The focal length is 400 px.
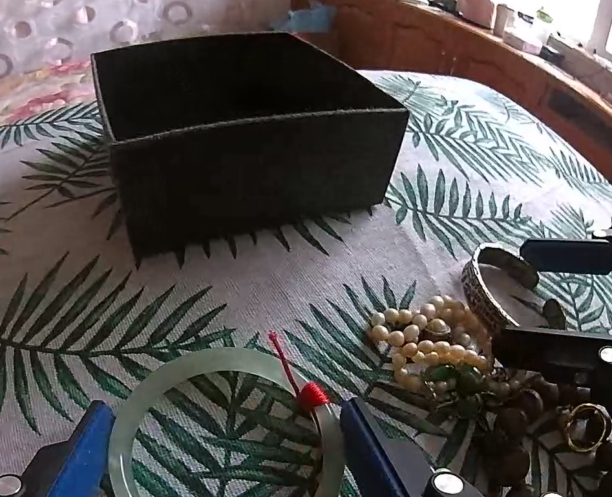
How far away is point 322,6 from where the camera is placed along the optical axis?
1.672m

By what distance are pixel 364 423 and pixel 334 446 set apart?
18mm

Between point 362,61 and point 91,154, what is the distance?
175.9 cm

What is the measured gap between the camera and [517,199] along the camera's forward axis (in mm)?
246

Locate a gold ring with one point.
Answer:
(586, 428)

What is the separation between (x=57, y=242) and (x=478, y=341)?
0.621 ft

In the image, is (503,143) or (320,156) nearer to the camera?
(320,156)

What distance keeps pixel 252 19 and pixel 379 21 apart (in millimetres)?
753

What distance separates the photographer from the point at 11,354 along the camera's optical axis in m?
0.114

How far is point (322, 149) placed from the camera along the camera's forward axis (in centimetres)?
15.9

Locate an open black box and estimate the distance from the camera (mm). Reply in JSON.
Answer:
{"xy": [249, 148], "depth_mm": 142}

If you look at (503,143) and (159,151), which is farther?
(503,143)

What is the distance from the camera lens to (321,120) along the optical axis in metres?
0.148

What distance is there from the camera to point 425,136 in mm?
282

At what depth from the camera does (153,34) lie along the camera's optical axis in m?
1.713

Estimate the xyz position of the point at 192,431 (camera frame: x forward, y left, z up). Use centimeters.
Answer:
(11.0, 3.4, -5.7)

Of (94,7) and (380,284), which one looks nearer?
(380,284)

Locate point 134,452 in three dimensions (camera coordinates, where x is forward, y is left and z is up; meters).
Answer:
(0.102, 0.051, -0.062)

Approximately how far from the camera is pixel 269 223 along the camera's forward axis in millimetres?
176
